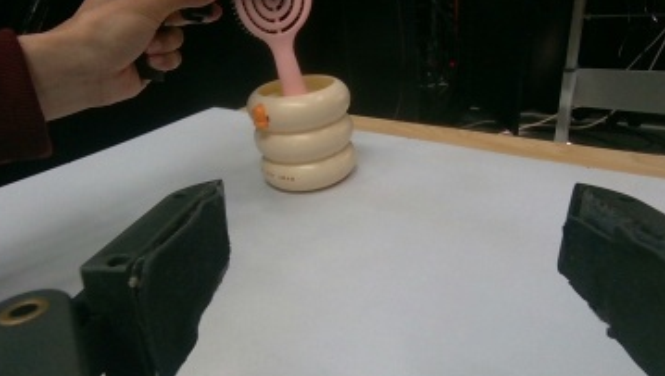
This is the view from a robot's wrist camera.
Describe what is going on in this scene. A hand with dark nails reaches in at the upper left, near a pink hairbrush standing in a cream, ringed holder on a white tabletop. Two dark gripper fingers are in the foreground, with empty table between them. The background is mostly dark, with a metal frame and some cables on the right.
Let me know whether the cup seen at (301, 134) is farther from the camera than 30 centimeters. Yes
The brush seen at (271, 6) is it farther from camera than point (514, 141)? No
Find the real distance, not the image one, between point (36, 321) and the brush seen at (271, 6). 35.4 centimeters
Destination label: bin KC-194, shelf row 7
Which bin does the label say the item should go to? The item should go to bin KC-194.
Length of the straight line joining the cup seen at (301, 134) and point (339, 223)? 9.2 centimeters
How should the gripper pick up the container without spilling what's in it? Grip its sides gently and keep it level.
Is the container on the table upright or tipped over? It is standing upright.
